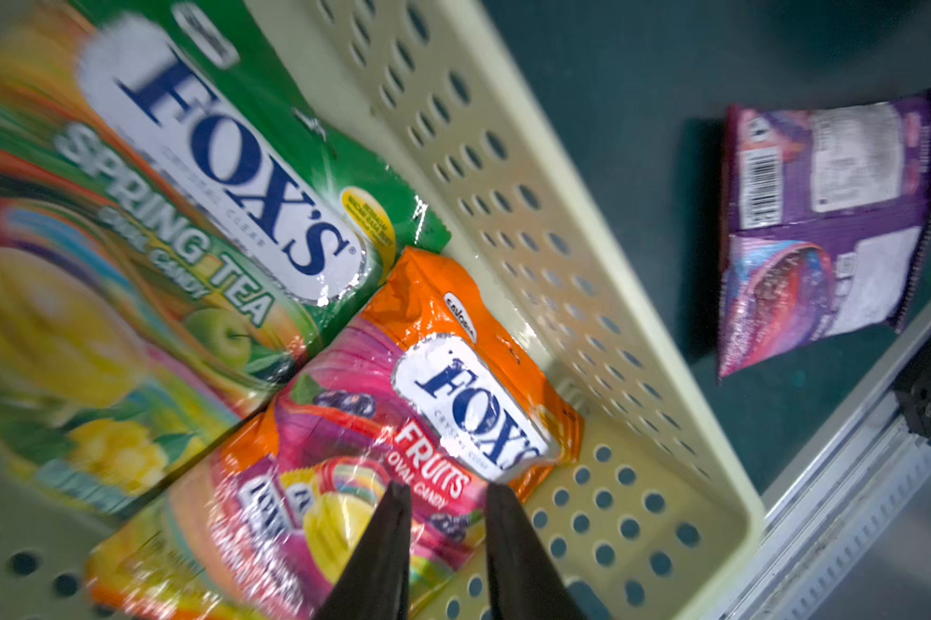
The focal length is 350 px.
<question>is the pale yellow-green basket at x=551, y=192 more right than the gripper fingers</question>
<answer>yep</answer>
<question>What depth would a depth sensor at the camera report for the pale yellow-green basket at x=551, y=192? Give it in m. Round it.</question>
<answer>0.08m</answer>
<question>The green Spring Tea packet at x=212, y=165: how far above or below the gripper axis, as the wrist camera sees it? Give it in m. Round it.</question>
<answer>0.07m up</answer>
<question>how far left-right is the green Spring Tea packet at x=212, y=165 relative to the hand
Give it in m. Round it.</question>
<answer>0.08m to the left</answer>
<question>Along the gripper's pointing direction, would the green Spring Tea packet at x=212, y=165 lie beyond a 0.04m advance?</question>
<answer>yep</answer>
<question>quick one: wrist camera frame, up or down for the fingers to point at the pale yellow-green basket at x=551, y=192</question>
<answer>up</answer>
